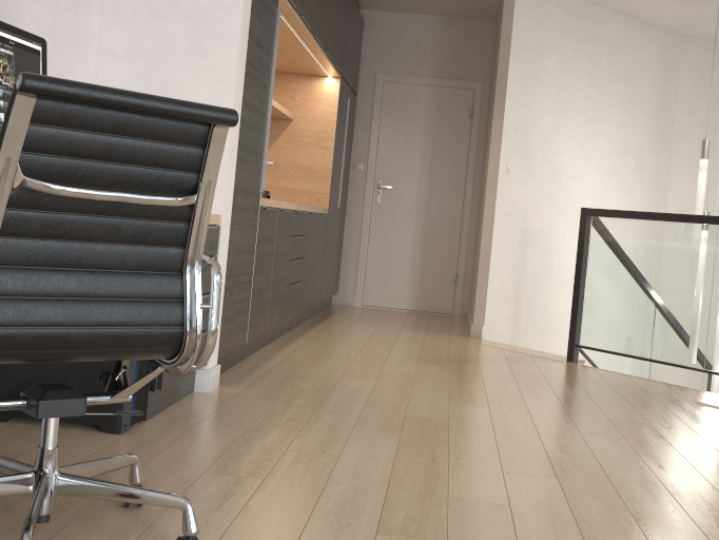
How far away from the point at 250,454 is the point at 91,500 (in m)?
0.68

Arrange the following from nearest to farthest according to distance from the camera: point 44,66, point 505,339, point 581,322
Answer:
point 44,66 → point 581,322 → point 505,339

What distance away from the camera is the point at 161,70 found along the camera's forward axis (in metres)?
3.97

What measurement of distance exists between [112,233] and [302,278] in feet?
14.3

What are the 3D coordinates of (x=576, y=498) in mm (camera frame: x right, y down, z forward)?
(662, 696, 2857)

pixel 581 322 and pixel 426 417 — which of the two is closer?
pixel 426 417

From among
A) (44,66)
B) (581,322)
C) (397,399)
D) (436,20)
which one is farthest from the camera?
(436,20)

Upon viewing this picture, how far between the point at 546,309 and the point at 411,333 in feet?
3.97

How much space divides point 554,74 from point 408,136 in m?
1.74

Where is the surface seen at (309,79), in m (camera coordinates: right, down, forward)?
(-0.39, -1.49, 7.27)

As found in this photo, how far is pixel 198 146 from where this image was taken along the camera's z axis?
6.63ft

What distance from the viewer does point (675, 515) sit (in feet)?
9.06

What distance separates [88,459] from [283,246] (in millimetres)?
2755

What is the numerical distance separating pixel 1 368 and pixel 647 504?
7.00 feet

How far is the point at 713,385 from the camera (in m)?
6.66

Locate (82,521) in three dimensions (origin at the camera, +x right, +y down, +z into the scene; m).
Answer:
(-0.66, 0.60, 2.31)

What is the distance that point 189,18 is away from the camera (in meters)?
3.95

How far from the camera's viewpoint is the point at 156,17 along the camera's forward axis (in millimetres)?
3961

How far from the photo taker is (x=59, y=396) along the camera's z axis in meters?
2.07

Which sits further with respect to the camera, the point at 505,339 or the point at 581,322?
the point at 505,339

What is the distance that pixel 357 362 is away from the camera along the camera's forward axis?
5.21 meters

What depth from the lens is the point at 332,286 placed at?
318 inches

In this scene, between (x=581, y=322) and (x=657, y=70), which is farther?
(x=657, y=70)
